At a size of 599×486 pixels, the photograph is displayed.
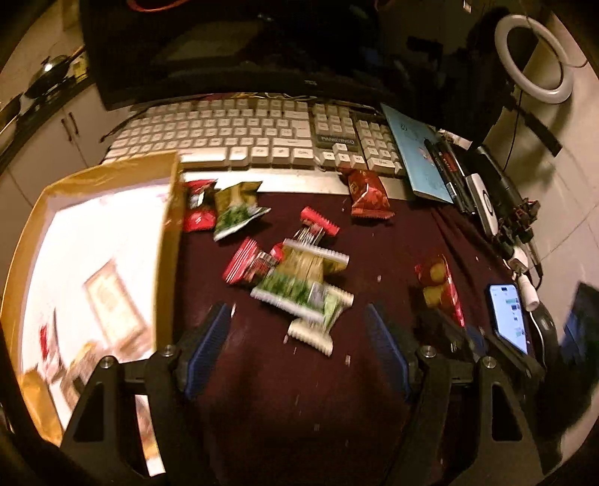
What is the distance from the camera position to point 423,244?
23.1 centimetres

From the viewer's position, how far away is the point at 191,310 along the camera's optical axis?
0.166 m

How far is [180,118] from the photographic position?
0.812 feet

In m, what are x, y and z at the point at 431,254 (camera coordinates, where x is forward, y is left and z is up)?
(0.226, -0.149, -0.009)

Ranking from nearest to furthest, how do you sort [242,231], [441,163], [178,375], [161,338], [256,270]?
[178,375] → [161,338] → [256,270] → [242,231] → [441,163]

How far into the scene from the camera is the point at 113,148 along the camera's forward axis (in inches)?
8.59

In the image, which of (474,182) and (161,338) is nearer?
(161,338)

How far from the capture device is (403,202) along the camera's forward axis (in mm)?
265

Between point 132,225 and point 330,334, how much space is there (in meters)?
0.215

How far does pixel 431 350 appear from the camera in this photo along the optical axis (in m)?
0.072

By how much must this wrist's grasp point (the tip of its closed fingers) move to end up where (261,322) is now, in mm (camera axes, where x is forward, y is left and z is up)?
(39, 27, -23)

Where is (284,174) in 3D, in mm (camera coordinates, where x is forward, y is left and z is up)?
(254, 15, 83)

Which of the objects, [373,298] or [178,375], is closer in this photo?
[178,375]

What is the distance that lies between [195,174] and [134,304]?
6.23 inches

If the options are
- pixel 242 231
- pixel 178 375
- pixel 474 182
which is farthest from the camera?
pixel 474 182

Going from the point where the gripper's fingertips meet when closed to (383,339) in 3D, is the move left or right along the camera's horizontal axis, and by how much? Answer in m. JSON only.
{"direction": "right", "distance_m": 0.037}

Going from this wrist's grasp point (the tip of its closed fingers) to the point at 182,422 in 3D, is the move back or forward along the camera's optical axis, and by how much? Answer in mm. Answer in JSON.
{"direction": "back", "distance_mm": 87}

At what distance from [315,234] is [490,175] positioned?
0.304m

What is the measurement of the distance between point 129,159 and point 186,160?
0.068 metres

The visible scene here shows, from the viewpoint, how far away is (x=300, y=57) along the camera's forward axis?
0.238 meters

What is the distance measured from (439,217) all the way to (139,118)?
1.456 feet

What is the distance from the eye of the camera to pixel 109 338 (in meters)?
0.125

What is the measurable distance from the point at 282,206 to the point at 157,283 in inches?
5.67

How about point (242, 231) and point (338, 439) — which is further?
point (242, 231)

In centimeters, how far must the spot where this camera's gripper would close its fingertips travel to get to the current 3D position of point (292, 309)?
2.2

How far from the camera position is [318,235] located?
0.644 ft

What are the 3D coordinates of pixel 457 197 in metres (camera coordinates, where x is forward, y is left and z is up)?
(0.252, -0.216, 0.067)
